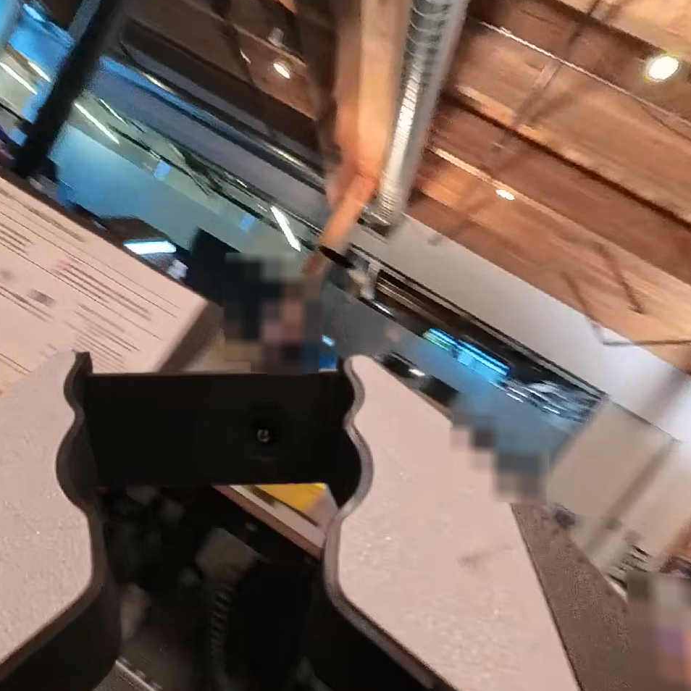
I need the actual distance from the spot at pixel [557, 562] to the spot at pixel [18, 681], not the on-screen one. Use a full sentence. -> The 3D distance between the spot at pixel [557, 562] and the spot at pixel [18, 681] comes to 0.069 m.
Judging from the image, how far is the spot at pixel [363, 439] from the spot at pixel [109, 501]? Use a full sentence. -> Taking depth into account, the spot at pixel [363, 439] and the spot at pixel [109, 501] are 2.082 m apart.
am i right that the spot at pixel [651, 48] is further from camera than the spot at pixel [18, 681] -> Yes
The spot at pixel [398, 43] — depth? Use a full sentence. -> From the look of it, the spot at pixel [398, 43] is 3.816 m from the camera.
